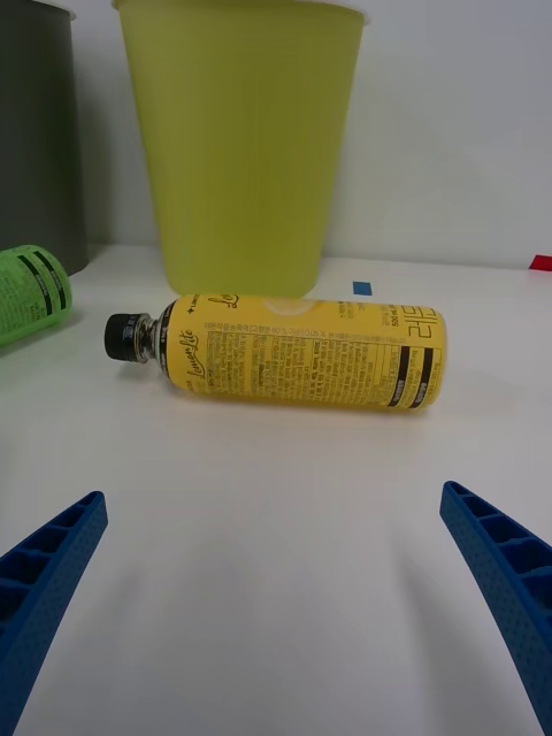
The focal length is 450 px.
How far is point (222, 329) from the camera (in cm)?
26.0
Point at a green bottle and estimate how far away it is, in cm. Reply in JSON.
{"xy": [30, 290], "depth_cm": 32.6}
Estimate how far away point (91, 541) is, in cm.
13.1
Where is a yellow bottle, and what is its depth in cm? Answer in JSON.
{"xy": [301, 352], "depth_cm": 25.8}
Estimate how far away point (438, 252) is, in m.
0.559
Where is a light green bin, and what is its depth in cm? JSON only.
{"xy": [245, 145], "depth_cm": 34.4}
